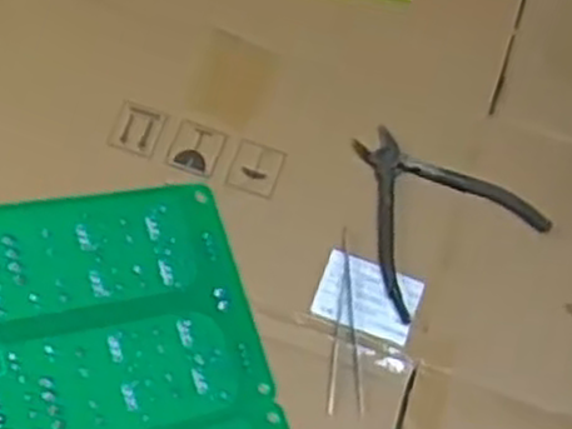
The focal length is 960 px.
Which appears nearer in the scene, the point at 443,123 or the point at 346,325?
the point at 346,325

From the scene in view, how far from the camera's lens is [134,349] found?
262 millimetres

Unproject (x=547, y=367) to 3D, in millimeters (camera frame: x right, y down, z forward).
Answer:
(181, 106, 672)

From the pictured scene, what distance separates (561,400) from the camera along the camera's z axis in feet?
2.177

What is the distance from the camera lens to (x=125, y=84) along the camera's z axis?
728mm

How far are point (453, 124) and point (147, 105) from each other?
230 millimetres

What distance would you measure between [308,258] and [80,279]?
0.431 m

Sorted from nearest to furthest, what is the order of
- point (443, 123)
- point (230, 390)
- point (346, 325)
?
point (230, 390), point (346, 325), point (443, 123)

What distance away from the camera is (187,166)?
0.709 metres

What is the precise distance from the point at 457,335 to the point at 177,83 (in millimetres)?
279

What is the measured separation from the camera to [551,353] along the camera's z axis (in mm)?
675

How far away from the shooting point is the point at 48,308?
0.254 meters

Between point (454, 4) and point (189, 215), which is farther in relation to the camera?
point (454, 4)

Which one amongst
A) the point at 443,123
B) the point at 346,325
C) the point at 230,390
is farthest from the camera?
the point at 443,123

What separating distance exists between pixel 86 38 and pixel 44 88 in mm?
54

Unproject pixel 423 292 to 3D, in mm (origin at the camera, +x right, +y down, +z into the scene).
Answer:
(96, 55, 680)

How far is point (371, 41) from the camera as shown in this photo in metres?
0.756

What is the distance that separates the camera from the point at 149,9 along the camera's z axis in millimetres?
757

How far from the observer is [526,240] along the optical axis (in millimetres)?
699

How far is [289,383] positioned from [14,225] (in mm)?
406

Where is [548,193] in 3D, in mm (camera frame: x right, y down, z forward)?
(191, -15, 713)

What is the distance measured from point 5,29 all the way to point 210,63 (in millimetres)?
159
